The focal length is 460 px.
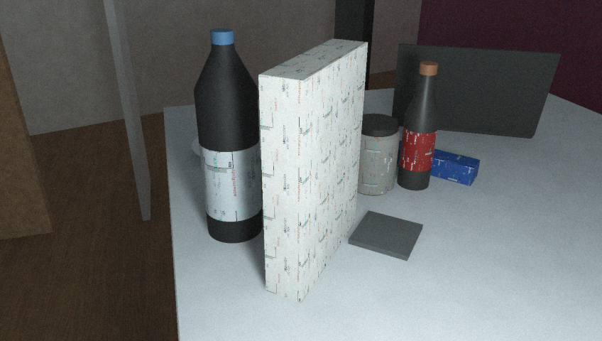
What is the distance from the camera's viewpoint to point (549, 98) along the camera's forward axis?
4.416ft

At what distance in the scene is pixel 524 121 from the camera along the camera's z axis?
105.7 cm

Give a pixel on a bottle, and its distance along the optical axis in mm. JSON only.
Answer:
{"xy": [228, 143], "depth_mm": 632}

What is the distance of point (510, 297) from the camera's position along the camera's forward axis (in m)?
0.609

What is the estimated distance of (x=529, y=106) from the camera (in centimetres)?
103.1

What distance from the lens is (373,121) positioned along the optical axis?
809 millimetres

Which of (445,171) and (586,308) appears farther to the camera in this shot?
(445,171)

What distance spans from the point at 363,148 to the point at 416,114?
0.356 feet

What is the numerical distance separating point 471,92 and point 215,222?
2.203 ft

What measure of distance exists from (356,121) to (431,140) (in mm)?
225

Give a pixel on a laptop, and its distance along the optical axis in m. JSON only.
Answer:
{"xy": [479, 87], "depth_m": 1.032}

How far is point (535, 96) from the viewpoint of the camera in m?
1.014

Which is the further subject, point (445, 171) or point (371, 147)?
point (445, 171)

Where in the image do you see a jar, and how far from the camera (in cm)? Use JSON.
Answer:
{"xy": [378, 154], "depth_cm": 79.5}

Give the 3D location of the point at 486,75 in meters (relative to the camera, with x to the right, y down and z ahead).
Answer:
(0.408, -0.208, 1.011)

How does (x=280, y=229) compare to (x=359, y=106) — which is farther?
(x=359, y=106)

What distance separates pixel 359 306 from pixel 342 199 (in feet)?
0.508

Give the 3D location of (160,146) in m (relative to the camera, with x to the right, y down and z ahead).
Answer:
(-0.852, -0.144, 2.782)

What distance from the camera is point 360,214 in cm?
78.5

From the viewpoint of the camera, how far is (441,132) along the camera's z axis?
1110 millimetres
